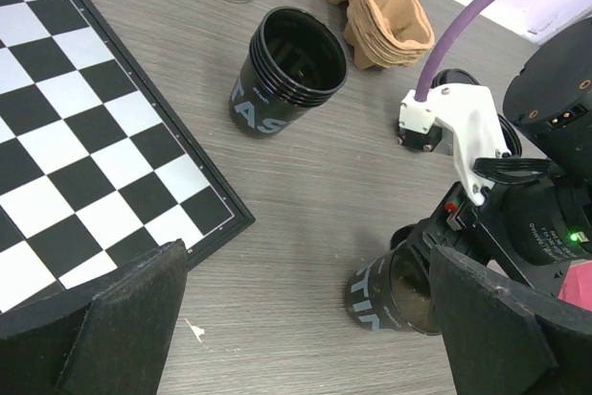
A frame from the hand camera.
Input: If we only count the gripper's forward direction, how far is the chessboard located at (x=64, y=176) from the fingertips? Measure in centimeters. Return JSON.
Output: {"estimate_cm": 13.6}
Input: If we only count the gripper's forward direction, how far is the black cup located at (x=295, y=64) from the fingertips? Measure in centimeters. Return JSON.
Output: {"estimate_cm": 29.8}
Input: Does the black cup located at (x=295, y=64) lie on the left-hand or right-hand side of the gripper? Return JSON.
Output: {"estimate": "left"}
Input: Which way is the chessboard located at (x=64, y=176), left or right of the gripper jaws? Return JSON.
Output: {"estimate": "left"}
